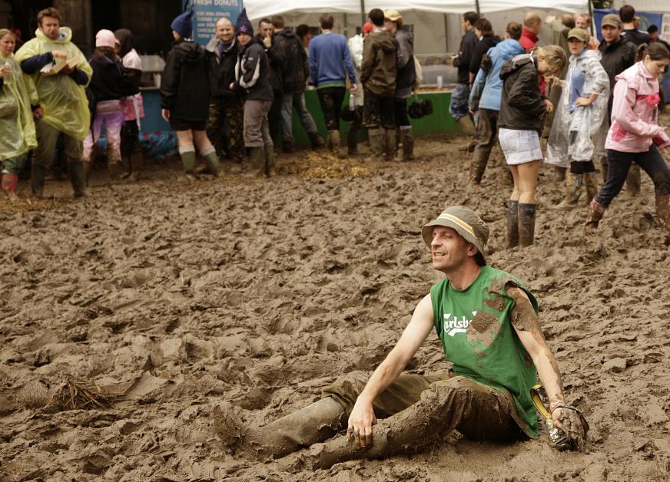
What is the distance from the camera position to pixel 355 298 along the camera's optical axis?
661cm

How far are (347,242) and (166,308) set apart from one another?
7.14 feet

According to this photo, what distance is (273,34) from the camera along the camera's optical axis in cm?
1343

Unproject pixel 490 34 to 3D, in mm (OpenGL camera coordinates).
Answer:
(1966, 2606, -11932)

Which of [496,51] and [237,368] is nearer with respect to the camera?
[237,368]

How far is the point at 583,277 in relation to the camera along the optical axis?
6820mm

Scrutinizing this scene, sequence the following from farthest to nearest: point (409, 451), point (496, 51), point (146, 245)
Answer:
point (496, 51) > point (146, 245) > point (409, 451)

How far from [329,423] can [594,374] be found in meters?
1.60

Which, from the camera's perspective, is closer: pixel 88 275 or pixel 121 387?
pixel 121 387

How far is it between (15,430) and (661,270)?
4.61 m

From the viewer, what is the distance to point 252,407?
15.9ft

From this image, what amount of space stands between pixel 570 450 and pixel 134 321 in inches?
134

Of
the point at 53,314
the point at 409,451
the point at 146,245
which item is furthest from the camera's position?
the point at 146,245

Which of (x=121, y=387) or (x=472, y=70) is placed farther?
(x=472, y=70)

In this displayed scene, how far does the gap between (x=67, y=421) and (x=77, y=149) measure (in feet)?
21.2

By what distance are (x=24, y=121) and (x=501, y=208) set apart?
201 inches

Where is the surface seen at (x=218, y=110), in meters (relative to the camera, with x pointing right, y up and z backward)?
(-1.58, 1.77, -12.87)

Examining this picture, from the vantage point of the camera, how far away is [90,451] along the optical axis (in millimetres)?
4296

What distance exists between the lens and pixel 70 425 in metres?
4.66

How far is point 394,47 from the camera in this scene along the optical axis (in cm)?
1271

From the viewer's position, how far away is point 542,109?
24.2 ft

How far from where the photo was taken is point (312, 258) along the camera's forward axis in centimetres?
783

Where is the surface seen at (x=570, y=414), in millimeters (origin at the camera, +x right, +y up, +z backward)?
(914, -672, -3652)
